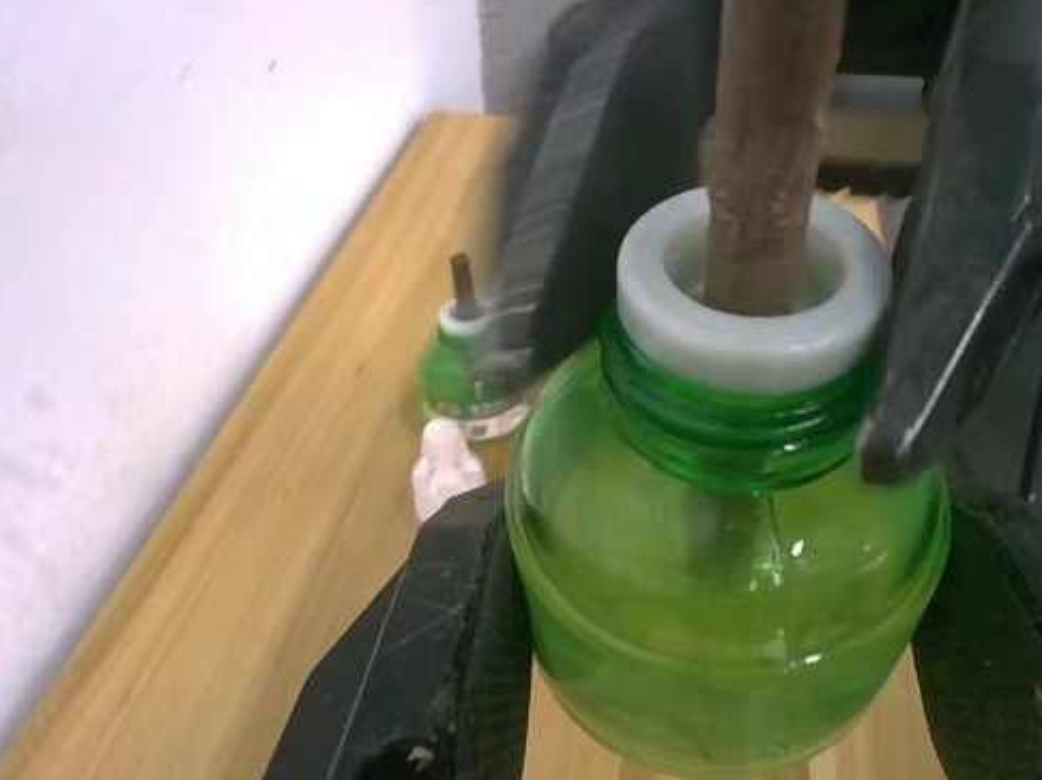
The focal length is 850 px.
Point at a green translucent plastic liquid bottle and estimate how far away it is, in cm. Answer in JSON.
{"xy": [733, 665], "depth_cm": 7.1}
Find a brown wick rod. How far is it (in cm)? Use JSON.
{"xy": [778, 93], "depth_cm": 5.4}
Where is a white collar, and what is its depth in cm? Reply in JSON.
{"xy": [753, 351], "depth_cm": 5.9}
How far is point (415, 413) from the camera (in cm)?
36.3
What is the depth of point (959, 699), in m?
0.077
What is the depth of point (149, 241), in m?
0.297
